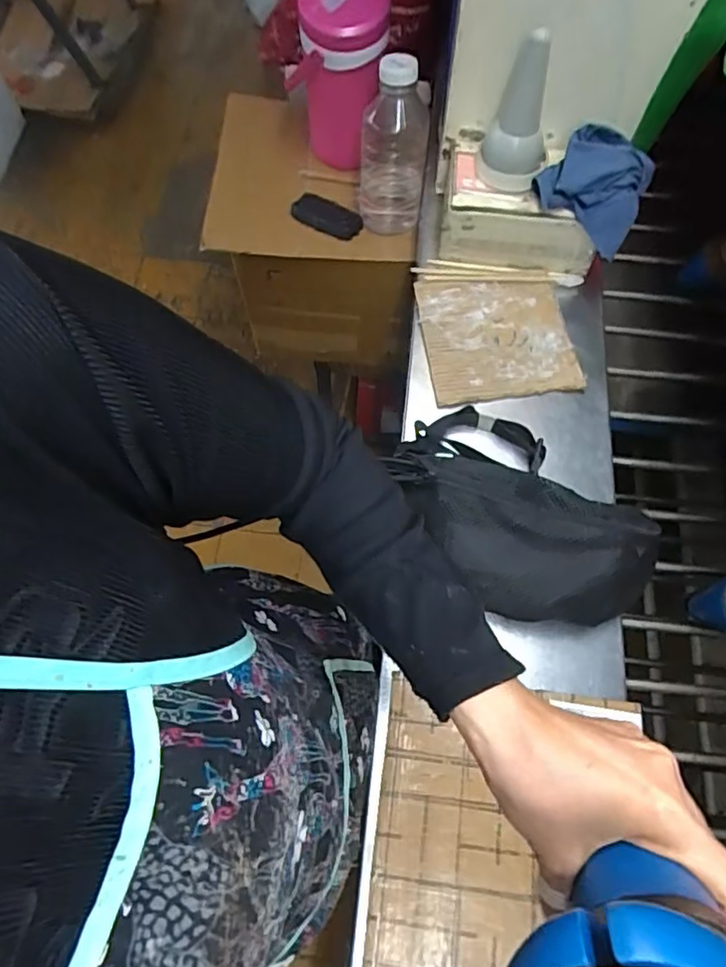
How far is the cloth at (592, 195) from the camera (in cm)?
70.4
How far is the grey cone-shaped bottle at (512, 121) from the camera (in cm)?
64.1
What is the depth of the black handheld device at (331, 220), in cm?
89.8
